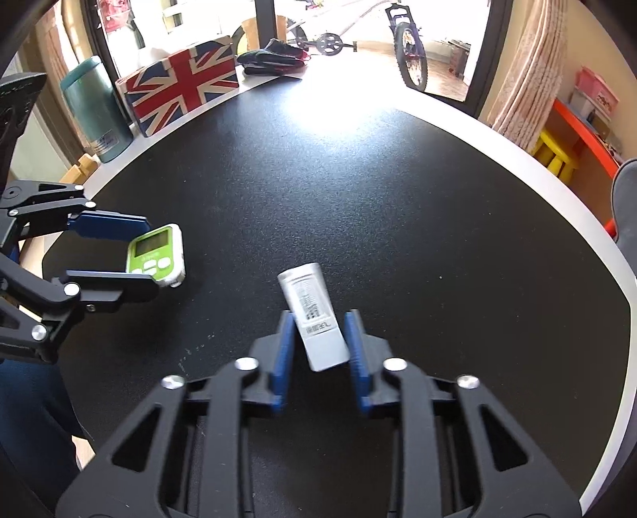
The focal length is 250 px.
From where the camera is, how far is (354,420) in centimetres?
10.2

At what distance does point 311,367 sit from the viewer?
0.381 ft

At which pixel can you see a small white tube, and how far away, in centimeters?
[315, 315], 11.9 centimeters

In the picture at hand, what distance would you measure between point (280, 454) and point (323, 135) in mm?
246

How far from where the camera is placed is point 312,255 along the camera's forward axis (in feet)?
0.488

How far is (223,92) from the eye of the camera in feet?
0.930

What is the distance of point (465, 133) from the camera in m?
0.227

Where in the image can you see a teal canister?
[98, 104]

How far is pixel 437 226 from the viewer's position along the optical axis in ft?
0.520

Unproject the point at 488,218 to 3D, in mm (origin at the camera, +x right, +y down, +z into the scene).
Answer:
(138, -32, 162)

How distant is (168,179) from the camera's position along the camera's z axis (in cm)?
19.2

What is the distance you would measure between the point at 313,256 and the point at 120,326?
0.145 m

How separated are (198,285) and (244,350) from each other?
52mm

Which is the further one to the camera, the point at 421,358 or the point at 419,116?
the point at 419,116

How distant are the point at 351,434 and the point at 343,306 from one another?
0.229ft

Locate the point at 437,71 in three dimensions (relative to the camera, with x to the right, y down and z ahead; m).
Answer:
(1.085, -1.699, 1.535)

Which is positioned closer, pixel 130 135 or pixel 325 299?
pixel 325 299

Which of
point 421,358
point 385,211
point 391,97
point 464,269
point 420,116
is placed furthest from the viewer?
point 391,97

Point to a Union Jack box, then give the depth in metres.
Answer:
(183, 80), 0.224 metres

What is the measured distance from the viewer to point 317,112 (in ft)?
0.778
